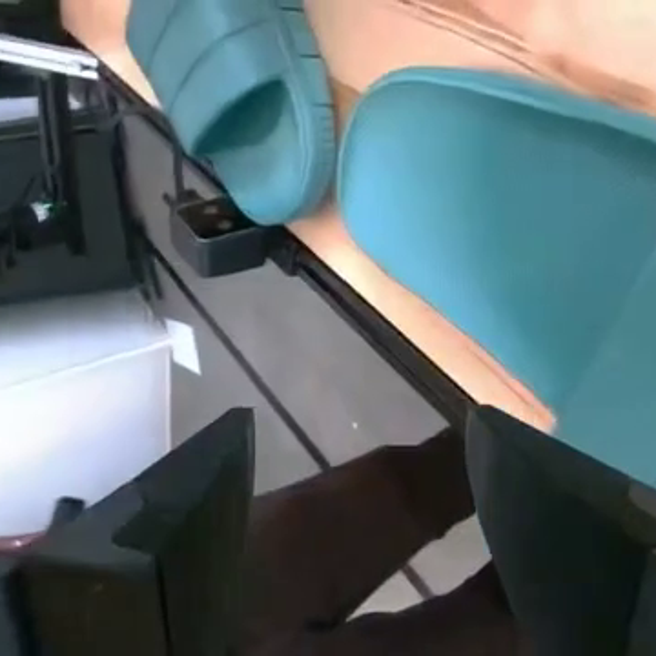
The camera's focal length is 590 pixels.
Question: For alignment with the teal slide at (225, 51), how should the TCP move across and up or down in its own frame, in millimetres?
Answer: 52 to the left, 80 up

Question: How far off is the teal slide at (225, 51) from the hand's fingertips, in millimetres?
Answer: 232

